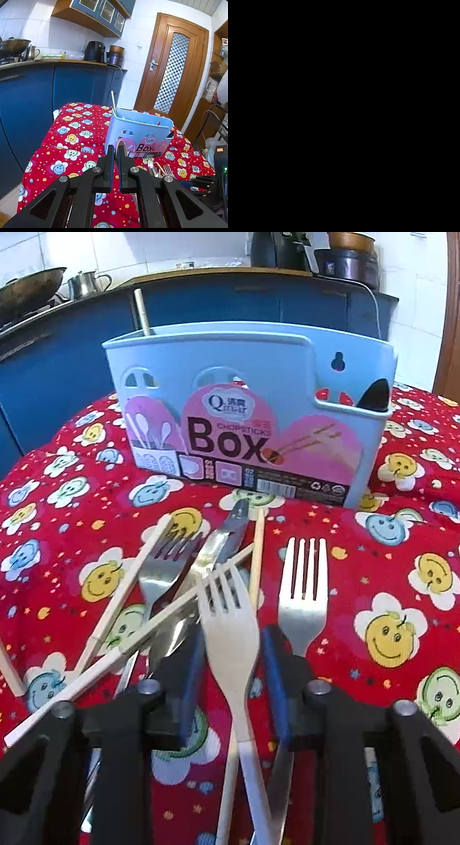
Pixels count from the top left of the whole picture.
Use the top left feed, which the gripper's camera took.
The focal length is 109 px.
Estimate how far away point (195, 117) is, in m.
1.21
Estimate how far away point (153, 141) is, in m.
0.27
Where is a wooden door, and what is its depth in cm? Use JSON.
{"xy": [172, 70], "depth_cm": 129.3}
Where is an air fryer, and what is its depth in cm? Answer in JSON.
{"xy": [95, 51], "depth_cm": 105.1}
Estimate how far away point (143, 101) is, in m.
1.62
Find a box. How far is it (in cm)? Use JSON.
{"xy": [137, 133], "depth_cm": 24.9}
